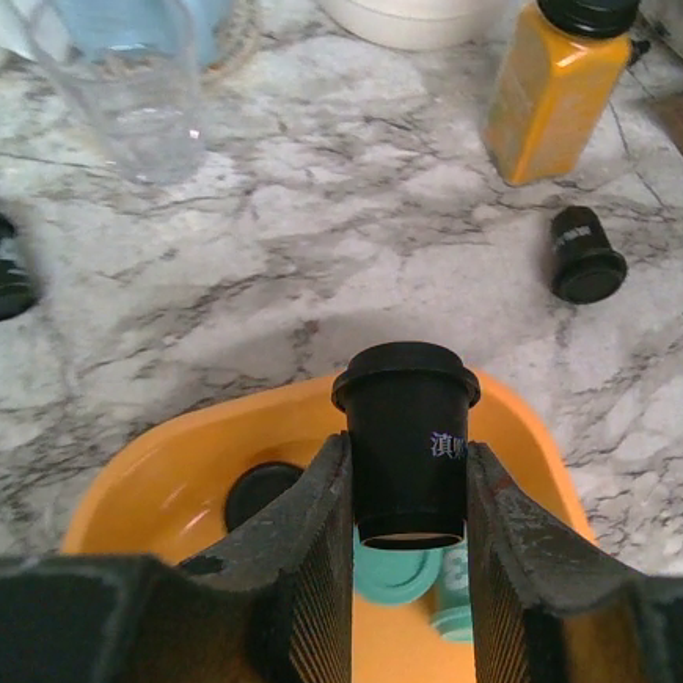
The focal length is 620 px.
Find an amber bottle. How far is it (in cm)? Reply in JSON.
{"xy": [569, 54], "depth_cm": 25.6}
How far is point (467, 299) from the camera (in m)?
0.31
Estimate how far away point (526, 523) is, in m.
0.09
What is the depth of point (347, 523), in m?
0.10
